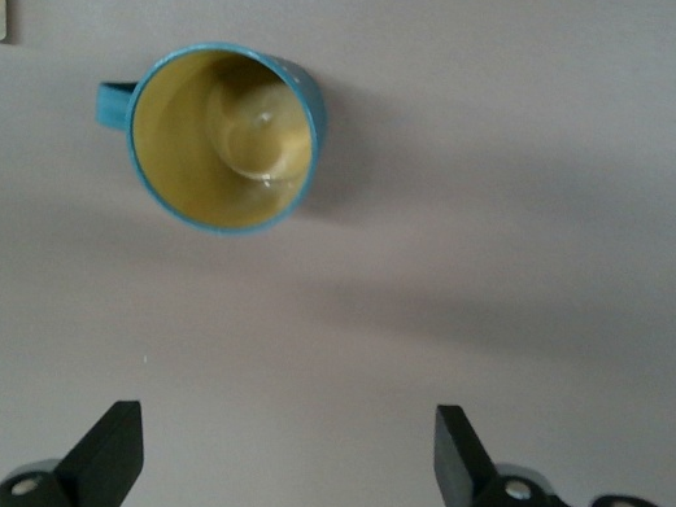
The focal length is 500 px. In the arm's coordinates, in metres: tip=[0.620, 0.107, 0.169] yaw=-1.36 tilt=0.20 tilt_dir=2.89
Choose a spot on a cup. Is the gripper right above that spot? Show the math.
Cup: at (223, 121)
Spot straight below the gripper: (330, 247)
Error right in the image ~ -0.064 m
Error up in the image ~ 0.082 m
Image right, in the arm's axes = (cos(yaw), sin(yaw)) = (cos(-1.36), sin(-1.36)) = (0.209, -0.978)
Image up, in the arm's axes = (-sin(yaw), cos(yaw)) = (0.978, 0.209)
Move = error right * image right + error up * image up = -0.064 * (0.209, -0.978) + 0.082 * (0.978, 0.209) = (0.067, 0.080) m
Target = tip + move = (0.620, 0.107) + (0.067, 0.080) = (0.687, 0.187) m
Length of the move = sqrt(0.067**2 + 0.080**2) = 0.104 m
Lined up (within 0.02 m)? 0.104 >= 0.02, so no
